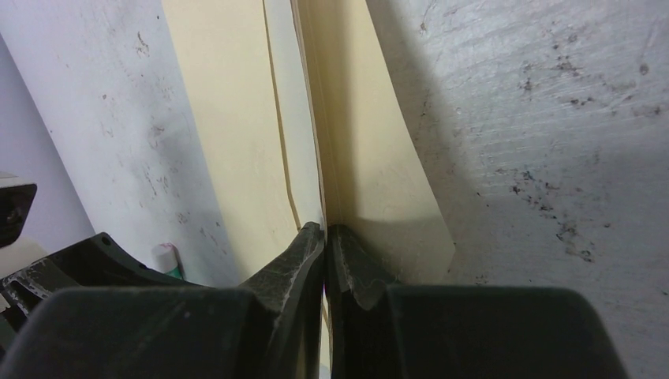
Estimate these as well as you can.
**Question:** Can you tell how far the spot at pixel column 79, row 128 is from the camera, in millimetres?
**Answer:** Maybe 428 millimetres.

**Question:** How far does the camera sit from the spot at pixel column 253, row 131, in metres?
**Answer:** It's about 0.168 metres away.

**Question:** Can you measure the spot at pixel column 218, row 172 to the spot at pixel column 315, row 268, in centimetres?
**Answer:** Around 13.1 centimetres.

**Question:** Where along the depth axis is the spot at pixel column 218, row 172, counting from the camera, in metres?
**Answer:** It's about 0.210 metres away.

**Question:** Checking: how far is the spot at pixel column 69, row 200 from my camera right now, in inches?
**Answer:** Depth: 24.8 inches.

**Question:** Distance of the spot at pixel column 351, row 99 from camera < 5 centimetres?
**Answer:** no

